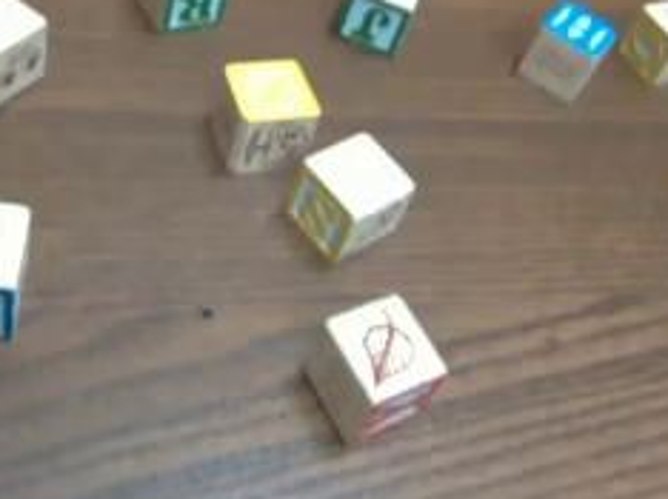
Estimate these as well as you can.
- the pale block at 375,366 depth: 28.0 cm
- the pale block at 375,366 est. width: 3.9 cm
